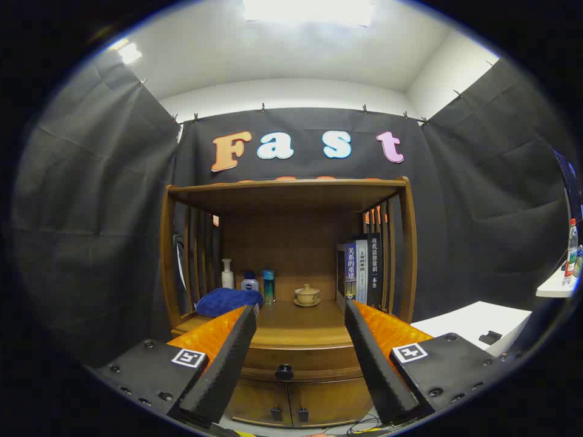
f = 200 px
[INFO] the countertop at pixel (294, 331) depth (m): 0.433
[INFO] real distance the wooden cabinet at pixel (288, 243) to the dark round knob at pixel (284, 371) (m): 0.520
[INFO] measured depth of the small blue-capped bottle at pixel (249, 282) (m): 0.673
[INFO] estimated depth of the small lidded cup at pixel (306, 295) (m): 0.610
